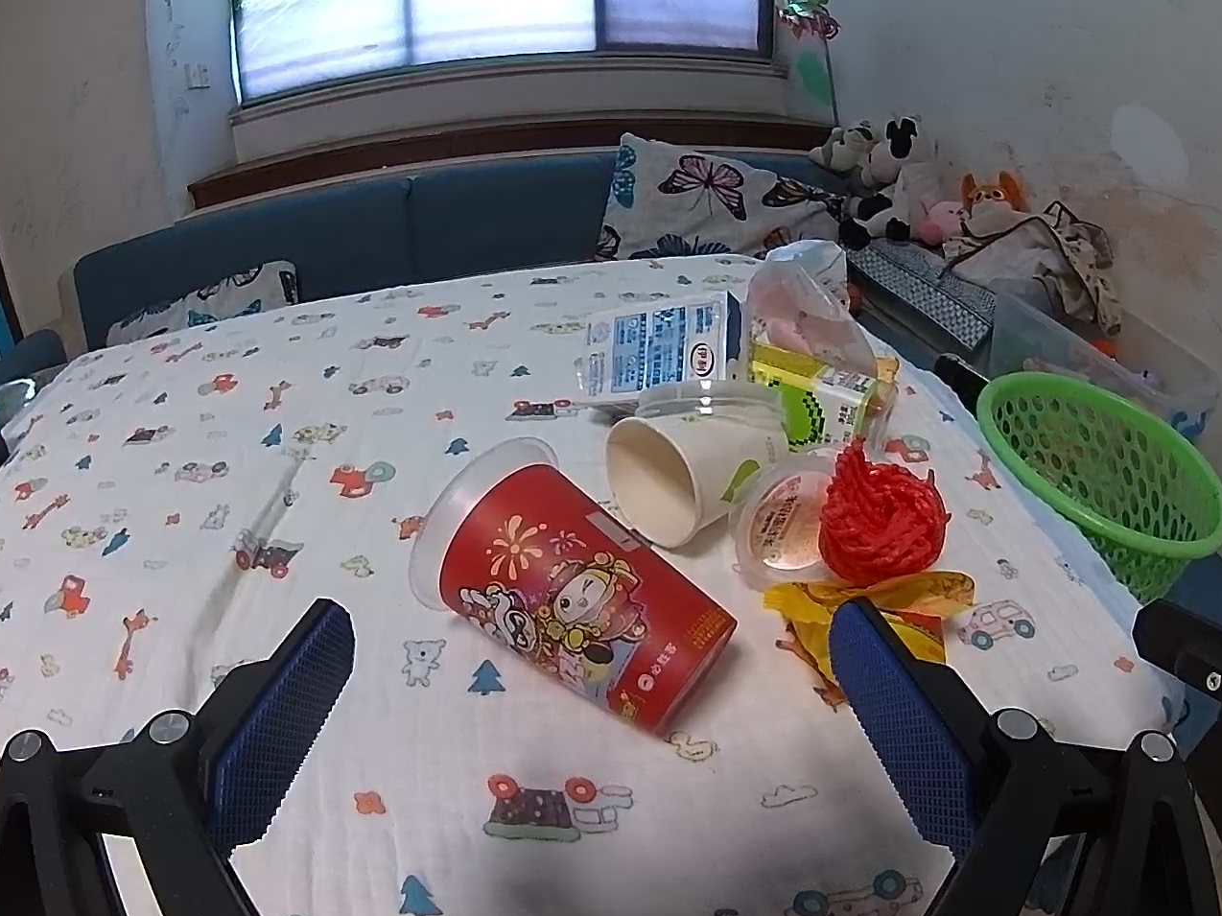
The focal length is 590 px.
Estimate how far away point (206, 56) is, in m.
1.364
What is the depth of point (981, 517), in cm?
30.9
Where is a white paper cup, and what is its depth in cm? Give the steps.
Position in the image: (723, 449)
Endpoints: (695, 415), (700, 529)
Size in pixels = √((700 − 695)² + (529 − 415)²) = 114 px
Physical size ≈ 5.8 cm
Depth = focal length × physical size ÷ size in pixels = 590 × 5.8 ÷ 114 = 30.0 cm
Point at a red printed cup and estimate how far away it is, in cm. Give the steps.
Position in the image: (516, 553)
Endpoints: (518, 654), (620, 523)
Size in pixels = √((620 − 518)² + (654 − 523)²) = 166 px
Physical size ≈ 6.5 cm
Depth = focal length × physical size ÷ size in pixels = 590 × 6.5 ÷ 166 = 23.1 cm
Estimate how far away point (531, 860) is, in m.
0.175
